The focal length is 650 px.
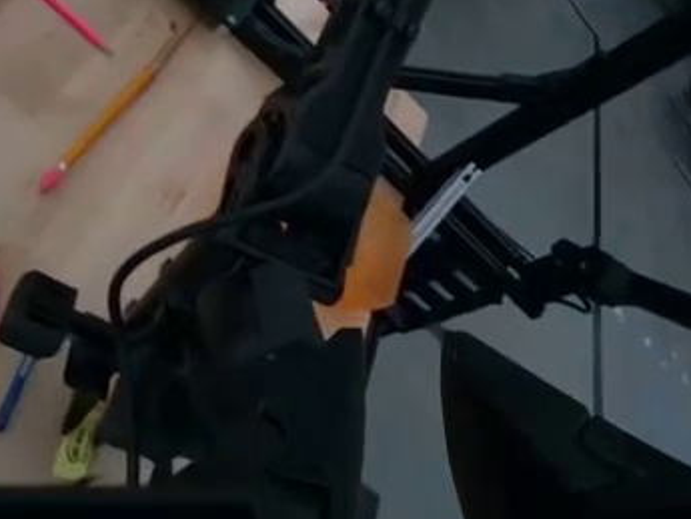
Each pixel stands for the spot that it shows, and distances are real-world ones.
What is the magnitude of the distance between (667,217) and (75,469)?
474.4 cm

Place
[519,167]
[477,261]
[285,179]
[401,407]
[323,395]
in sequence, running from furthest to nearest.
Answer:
[519,167], [401,407], [477,261], [285,179], [323,395]

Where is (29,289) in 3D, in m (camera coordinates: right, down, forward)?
(-0.192, 0.018, 0.394)

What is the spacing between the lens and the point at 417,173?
83.3 centimetres

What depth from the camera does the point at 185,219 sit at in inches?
23.52

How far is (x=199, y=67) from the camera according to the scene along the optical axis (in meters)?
0.681

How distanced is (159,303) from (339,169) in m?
0.139

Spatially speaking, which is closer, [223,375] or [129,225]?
[223,375]

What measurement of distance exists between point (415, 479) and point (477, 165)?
4.978ft

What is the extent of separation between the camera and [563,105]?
0.691m

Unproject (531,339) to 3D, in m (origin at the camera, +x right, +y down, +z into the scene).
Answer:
(0.767, 0.329, 2.670)

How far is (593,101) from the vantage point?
0.678 m

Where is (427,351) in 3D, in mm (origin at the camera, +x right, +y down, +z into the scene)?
(293, 328, 2317)

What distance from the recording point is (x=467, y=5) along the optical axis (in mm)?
3525

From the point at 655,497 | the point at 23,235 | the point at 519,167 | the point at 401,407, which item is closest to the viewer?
the point at 655,497

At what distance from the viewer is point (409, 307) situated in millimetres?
995

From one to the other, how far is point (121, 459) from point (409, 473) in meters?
1.701

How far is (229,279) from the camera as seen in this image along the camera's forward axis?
1.169 feet

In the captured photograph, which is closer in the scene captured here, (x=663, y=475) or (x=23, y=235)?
(x=663, y=475)

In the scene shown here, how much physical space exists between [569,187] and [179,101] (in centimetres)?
327.8

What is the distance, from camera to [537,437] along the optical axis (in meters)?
0.069

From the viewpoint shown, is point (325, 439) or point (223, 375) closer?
point (325, 439)

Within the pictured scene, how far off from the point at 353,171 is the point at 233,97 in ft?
1.227
